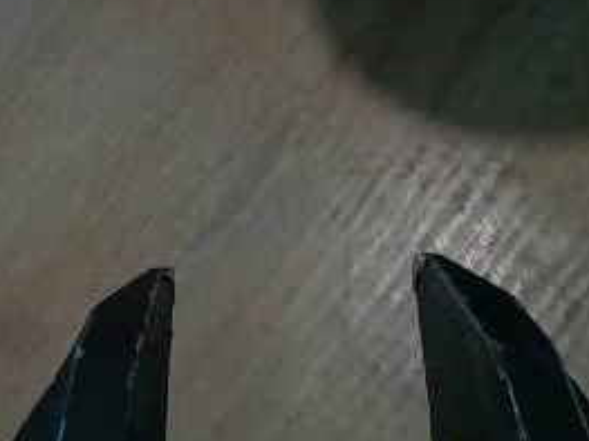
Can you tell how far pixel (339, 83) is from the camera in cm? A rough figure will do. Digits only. 18
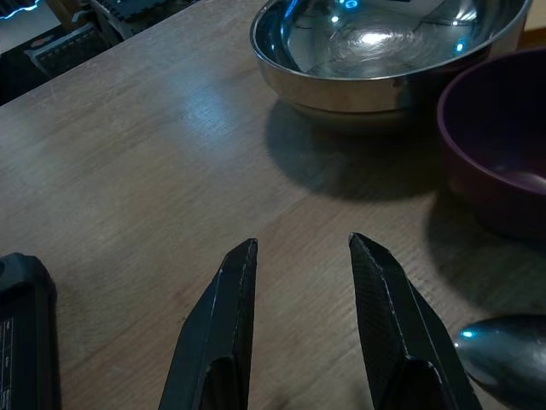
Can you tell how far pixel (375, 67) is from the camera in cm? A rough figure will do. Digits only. 25
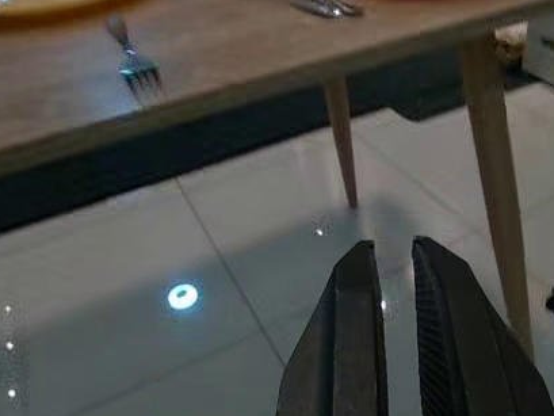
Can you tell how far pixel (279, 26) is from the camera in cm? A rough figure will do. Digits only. 46
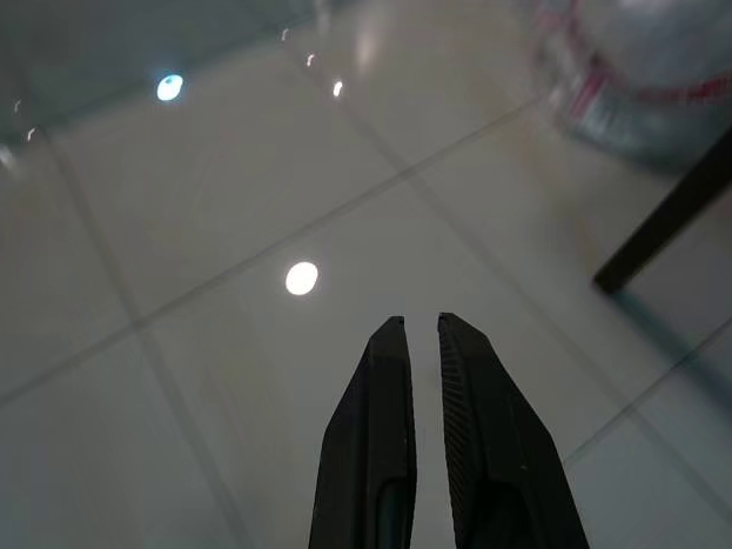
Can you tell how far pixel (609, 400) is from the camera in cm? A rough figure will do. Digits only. 74
